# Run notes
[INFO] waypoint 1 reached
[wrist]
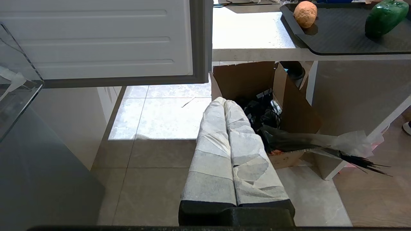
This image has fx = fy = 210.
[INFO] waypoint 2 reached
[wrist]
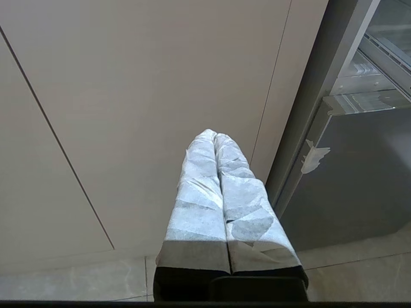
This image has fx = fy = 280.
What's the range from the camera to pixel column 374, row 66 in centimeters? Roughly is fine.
56 cm.
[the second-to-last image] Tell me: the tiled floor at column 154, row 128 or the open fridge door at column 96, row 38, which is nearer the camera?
The open fridge door.
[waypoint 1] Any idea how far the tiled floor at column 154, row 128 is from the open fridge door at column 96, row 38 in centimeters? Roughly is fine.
101 cm.
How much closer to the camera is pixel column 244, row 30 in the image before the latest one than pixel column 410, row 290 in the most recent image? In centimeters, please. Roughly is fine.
46 cm.
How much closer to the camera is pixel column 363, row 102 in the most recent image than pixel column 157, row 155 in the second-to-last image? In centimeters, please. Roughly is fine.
67 cm.
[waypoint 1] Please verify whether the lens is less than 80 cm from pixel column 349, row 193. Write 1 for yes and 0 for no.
0
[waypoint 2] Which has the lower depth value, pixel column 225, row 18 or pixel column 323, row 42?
Pixel column 225, row 18.
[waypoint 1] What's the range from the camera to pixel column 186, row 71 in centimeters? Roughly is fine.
49 cm.
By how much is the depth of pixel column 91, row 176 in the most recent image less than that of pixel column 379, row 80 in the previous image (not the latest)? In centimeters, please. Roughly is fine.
11 cm.
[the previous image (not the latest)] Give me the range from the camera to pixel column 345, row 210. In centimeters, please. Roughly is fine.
107 cm.
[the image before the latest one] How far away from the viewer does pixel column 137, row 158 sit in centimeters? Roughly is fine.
124 cm.
